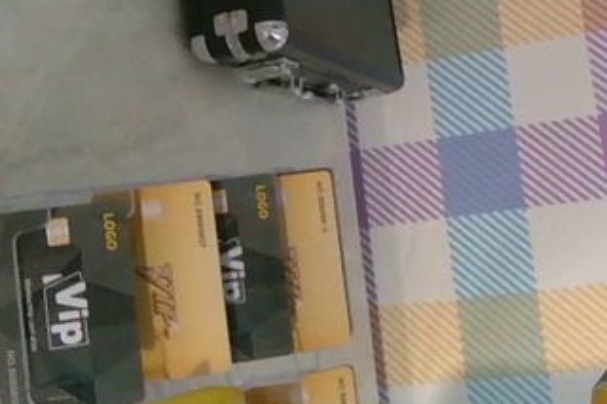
Would a 0.015 m gap between the fingers be wide enough for the thin flat credit cards? (Y/N)
N
Without touching the camera, which way should the thin flat credit cards be moved sideways so that it's centred horizontally in the frame?
right
